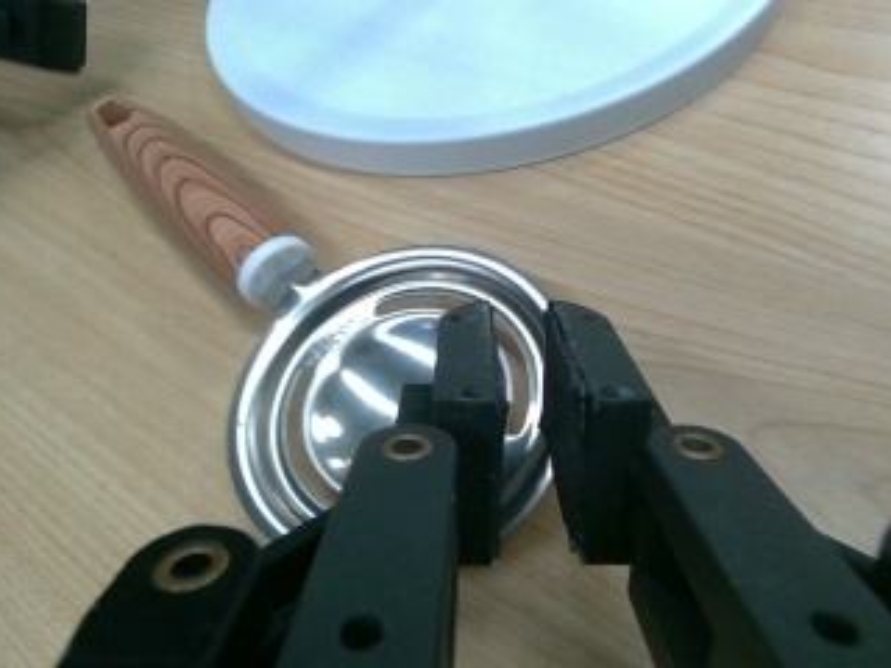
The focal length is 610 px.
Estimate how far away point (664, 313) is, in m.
0.136
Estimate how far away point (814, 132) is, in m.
0.155
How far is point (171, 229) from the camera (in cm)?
18.1
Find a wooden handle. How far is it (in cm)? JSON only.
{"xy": [213, 210], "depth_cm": 15.9}
